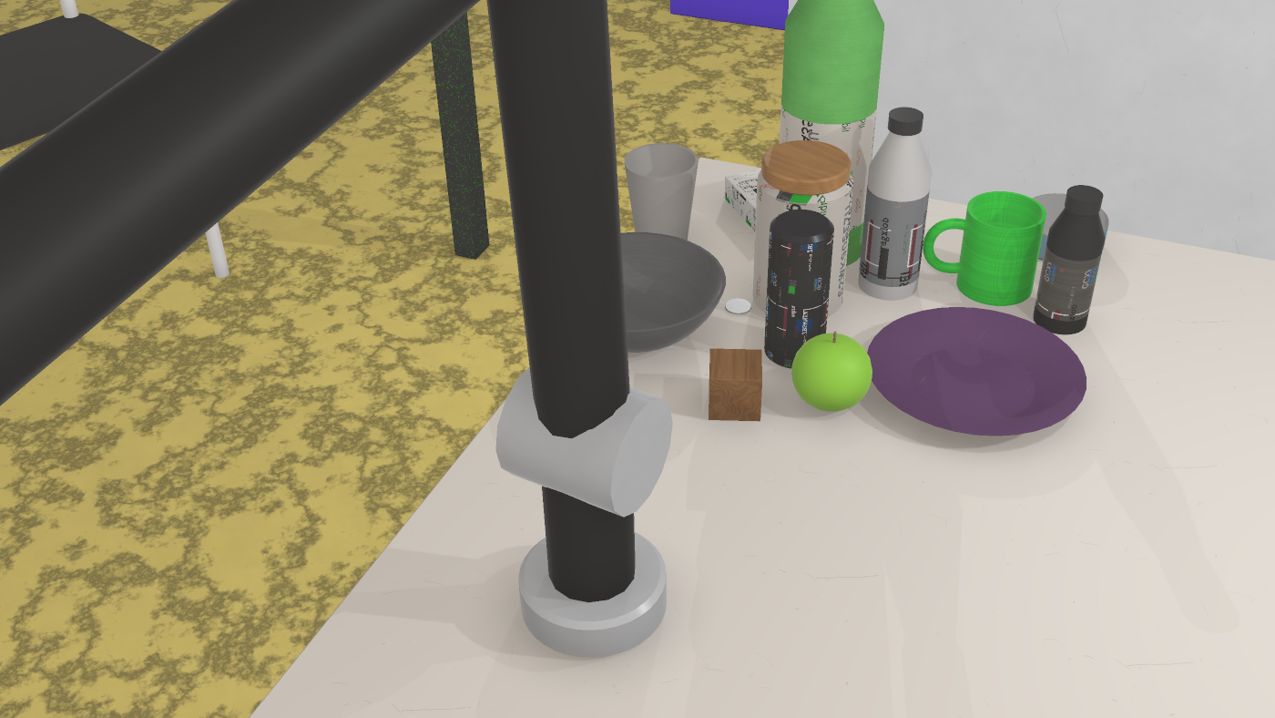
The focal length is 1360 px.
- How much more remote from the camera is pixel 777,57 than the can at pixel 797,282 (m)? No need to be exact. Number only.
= 2.5
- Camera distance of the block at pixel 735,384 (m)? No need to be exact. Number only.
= 1.1
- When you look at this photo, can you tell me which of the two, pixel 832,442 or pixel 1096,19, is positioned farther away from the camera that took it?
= pixel 1096,19
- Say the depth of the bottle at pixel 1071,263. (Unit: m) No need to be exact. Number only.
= 1.2
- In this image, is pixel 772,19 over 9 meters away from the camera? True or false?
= False
